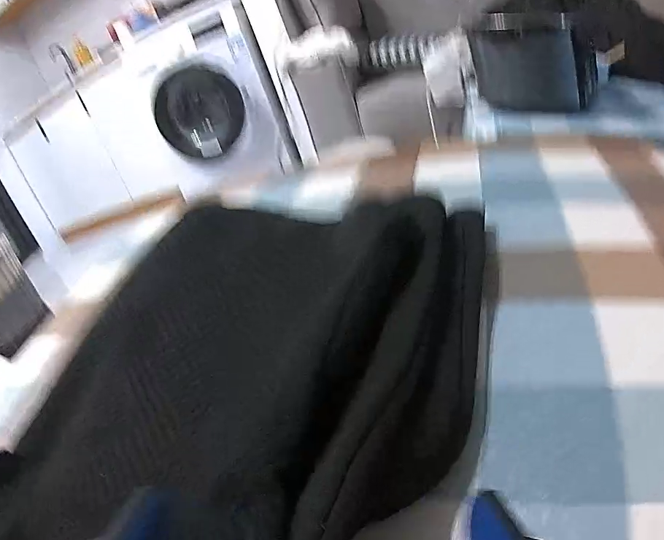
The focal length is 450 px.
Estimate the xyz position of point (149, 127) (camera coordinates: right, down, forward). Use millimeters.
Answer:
(-986, -843, 2247)

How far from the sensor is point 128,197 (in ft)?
8.428

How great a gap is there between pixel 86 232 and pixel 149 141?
3.181ft

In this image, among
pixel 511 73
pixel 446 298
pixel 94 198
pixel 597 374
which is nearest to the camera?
pixel 597 374

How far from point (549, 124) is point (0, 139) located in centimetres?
327.2

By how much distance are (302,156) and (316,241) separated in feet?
6.344

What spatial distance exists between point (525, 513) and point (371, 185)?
39.1 centimetres

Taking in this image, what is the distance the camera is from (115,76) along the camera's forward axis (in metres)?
2.105

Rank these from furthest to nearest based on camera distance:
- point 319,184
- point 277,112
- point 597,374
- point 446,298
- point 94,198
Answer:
point 94,198 → point 277,112 → point 319,184 → point 446,298 → point 597,374

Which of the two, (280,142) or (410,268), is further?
(280,142)

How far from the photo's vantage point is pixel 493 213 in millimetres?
365

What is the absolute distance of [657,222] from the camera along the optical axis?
0.301 metres

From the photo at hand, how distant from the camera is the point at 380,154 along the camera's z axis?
57.4cm

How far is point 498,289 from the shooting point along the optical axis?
0.276m

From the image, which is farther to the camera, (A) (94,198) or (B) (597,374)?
(A) (94,198)

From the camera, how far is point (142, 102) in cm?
216.2

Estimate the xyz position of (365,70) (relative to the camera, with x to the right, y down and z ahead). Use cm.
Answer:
(14.4, -84.5, 172.2)

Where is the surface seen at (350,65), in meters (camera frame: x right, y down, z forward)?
(0.077, -0.805, 1.595)

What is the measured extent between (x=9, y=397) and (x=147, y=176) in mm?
2332

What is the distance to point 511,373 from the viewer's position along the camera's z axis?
0.214 m

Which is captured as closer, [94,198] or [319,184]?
[319,184]

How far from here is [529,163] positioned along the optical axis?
44.8cm

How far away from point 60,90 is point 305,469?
9.525ft
